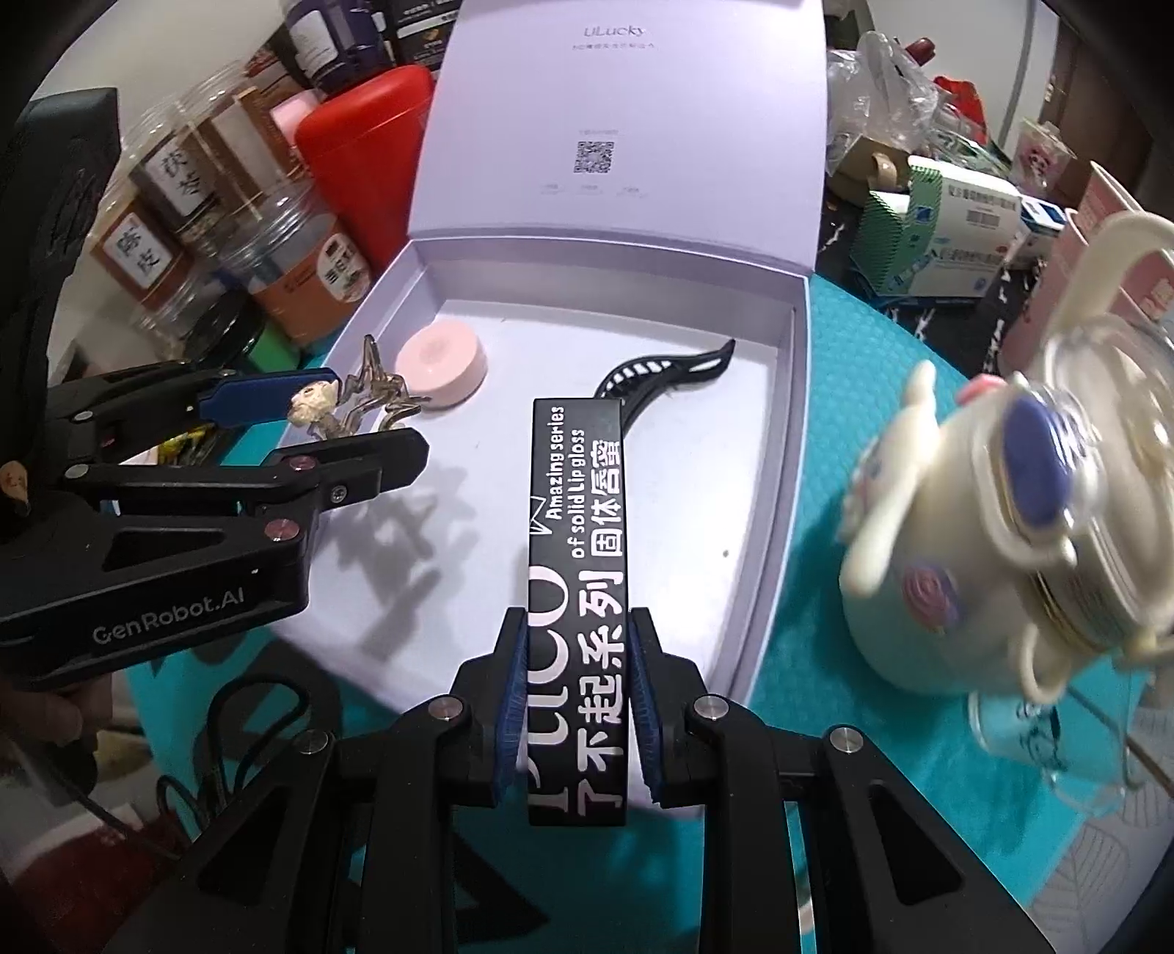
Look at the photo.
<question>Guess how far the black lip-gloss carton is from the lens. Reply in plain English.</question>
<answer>That's 113 mm.</answer>
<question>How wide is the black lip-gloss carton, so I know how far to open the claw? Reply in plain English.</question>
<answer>Maybe 25 mm.</answer>
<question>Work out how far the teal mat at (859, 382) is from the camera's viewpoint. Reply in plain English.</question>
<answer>204 mm.</answer>
